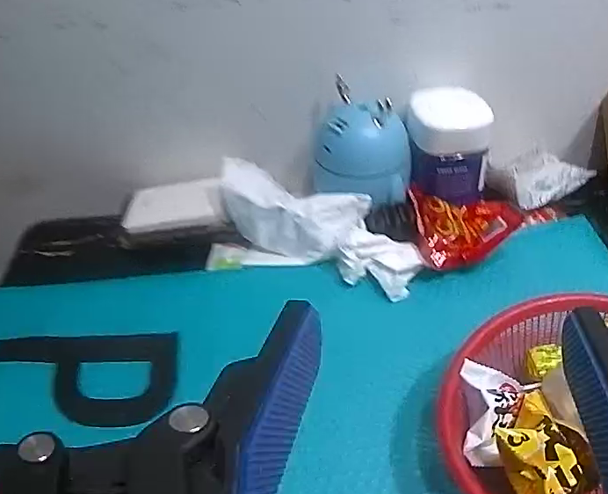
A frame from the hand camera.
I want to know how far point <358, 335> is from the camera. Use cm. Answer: Roughly 39.3 cm.
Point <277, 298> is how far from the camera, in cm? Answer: Roughly 42.5 cm.
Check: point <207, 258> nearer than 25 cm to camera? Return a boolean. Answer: False
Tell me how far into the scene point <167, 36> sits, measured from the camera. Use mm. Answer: Roughly 423 mm.
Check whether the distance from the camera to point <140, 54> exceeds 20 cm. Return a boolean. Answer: True
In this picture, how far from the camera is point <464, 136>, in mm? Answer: Roughly 425 mm.
